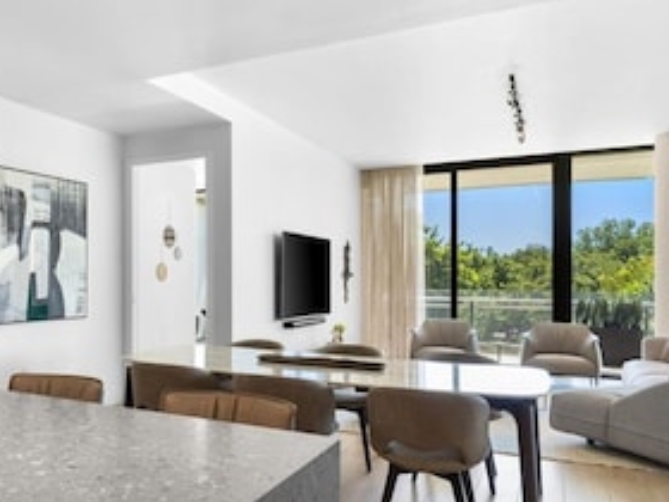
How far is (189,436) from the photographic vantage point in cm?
128

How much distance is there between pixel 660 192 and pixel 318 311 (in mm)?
3647

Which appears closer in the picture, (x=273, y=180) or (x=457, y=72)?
(x=457, y=72)

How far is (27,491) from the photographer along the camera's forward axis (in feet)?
2.92

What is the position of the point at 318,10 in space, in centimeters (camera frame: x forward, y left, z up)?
(326, 11, 116)

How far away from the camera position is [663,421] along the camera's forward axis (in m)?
4.42

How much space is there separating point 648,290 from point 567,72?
13.4 feet

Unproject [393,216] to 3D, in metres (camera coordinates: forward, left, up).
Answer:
(8.75, -0.64, 0.43)

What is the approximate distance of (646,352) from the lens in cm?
708

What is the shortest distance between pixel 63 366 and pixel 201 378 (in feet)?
7.10

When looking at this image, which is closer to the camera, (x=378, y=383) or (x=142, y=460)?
(x=142, y=460)

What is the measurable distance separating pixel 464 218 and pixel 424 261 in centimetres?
74

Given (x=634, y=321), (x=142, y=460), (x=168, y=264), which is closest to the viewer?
(x=142, y=460)

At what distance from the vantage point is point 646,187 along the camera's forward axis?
8.39m

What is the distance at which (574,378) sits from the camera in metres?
7.12

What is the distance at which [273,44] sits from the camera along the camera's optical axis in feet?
12.1

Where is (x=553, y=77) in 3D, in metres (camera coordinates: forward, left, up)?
(5.15, -1.45, 1.21)

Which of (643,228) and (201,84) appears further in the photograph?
(643,228)

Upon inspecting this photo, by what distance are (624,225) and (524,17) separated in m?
5.08

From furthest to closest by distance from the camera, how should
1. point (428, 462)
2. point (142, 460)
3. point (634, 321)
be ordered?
point (634, 321)
point (428, 462)
point (142, 460)

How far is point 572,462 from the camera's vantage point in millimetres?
4463

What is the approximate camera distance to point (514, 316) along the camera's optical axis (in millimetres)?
8710

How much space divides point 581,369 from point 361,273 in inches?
112
